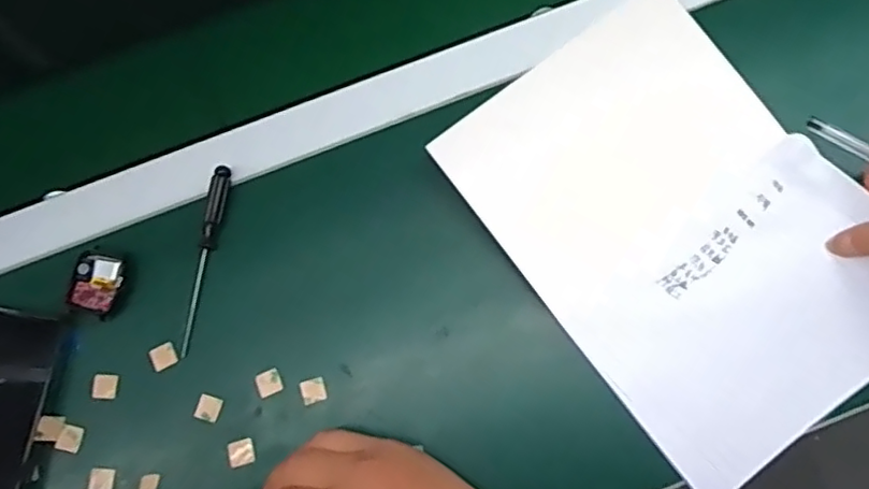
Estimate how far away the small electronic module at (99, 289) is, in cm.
44.4
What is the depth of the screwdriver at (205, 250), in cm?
44.4
